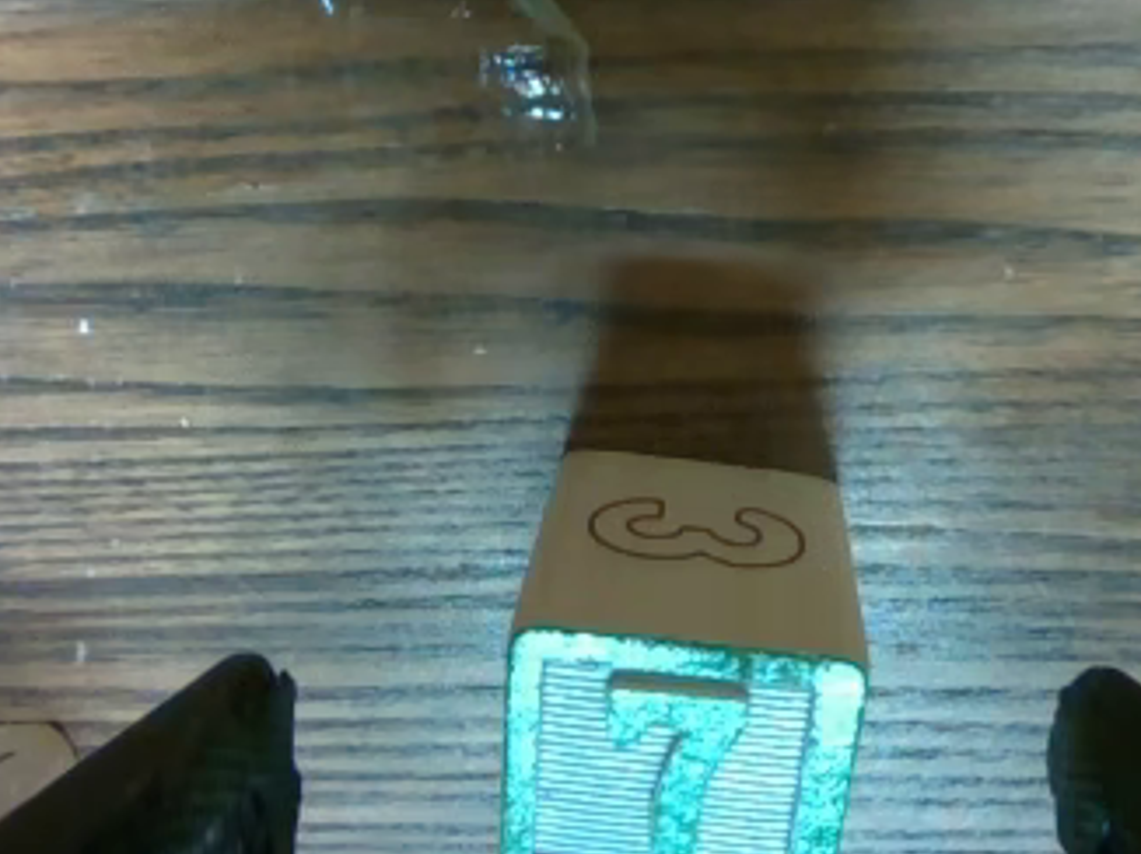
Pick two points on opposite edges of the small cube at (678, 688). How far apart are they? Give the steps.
True span ≈ 2.9 cm
Edge pixels: (508, 669), (862, 710)
Span in the image = √((862 - 508)² + (710 - 669)²) = 356 px
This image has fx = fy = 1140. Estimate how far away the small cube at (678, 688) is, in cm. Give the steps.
Distance = focal length · true span / span in the image = 1140 · 2.9 / 356 = 9.3 cm
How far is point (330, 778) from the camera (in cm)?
13.5
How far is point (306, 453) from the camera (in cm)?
12.0
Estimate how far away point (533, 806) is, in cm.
9.6
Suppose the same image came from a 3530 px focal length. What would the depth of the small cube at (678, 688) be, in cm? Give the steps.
Distance = focal length · true span / span in the image = 3530 · 2.9 / 356 = 28.8 cm
